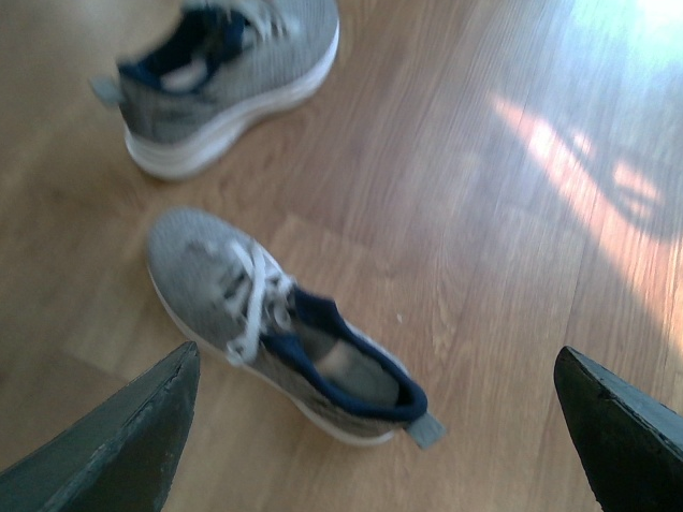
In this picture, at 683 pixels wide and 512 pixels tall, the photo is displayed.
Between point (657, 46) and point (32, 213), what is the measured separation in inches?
29.22

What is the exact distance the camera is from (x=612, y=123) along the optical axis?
1.644 feet

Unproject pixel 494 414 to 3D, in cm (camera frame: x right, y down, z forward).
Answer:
(14.1, 14.7, 39.0)

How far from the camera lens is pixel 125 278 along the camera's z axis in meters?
0.396

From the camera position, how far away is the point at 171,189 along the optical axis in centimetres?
42.7

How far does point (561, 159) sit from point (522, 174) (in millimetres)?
55

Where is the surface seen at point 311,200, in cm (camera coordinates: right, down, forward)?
(-3.0, -5.6, 43.1)

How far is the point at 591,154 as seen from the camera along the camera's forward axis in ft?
1.603

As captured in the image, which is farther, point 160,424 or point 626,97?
point 626,97

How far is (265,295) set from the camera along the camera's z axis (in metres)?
0.301

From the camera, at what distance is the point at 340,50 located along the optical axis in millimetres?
481

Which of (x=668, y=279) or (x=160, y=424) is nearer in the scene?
(x=160, y=424)

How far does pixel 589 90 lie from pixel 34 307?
2.080 feet

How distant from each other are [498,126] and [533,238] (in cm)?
13.5

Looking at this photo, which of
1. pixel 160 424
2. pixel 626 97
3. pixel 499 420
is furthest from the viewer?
pixel 626 97

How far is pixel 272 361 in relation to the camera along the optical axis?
0.288 meters

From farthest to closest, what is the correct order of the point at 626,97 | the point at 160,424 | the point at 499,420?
the point at 626,97
the point at 499,420
the point at 160,424

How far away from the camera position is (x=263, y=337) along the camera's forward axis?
0.938ft

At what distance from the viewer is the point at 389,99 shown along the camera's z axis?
47.0 centimetres

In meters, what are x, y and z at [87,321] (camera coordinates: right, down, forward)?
(-0.227, 0.059, 0.380)

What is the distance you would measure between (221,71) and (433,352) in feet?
1.050

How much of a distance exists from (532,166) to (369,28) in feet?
0.806

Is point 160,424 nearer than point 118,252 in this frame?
Yes
